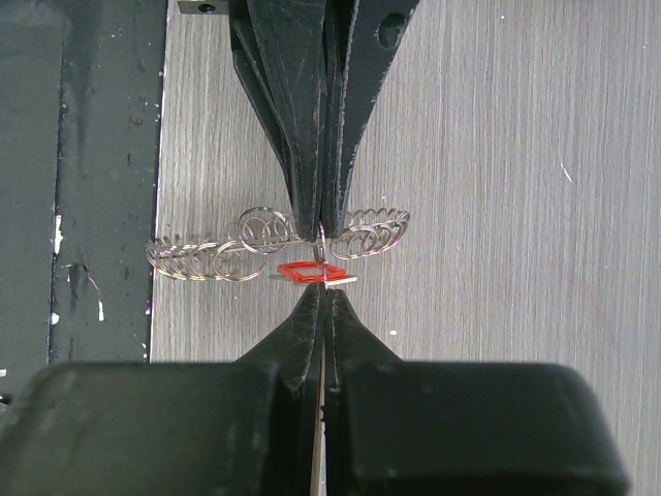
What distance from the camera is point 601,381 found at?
423 millimetres

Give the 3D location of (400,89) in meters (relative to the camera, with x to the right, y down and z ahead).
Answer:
(0.057, -0.133, 0.338)

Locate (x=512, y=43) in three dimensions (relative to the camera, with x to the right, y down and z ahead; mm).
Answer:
(169, -190, 374)

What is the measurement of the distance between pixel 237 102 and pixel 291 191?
16.9 cm

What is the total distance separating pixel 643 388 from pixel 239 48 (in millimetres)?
533

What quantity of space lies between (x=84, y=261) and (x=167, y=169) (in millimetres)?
82

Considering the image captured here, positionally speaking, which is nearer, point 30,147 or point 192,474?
point 192,474

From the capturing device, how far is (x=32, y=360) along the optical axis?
257mm

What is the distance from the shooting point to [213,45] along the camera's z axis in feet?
0.950

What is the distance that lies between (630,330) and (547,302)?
123 mm

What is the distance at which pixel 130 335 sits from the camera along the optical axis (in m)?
0.277

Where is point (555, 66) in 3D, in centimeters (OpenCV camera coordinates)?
(21.8, -17.7, 39.1)

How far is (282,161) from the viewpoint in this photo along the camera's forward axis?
0.167 meters

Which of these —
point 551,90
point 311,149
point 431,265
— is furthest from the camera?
point 551,90

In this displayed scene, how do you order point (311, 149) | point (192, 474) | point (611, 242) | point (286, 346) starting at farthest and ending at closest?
point (611, 242), point (311, 149), point (286, 346), point (192, 474)

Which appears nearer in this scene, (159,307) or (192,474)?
(192,474)

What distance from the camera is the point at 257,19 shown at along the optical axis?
10.2 cm

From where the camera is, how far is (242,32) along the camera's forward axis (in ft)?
0.439

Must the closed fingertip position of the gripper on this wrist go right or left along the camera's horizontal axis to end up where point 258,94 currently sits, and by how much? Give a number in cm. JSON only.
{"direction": "left", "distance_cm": 2.6}

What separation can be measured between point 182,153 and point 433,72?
0.220 metres

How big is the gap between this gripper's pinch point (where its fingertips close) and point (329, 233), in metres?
0.024

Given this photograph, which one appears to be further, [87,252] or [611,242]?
[611,242]

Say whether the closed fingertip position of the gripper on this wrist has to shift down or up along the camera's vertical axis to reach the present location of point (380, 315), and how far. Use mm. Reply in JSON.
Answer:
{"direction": "down", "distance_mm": 39}

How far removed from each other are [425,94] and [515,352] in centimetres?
25.5

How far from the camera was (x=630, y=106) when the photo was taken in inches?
16.73

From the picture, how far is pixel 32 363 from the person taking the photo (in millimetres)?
257

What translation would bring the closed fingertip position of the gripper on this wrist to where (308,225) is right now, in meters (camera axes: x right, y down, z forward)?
(-0.006, -0.026, 0.000)
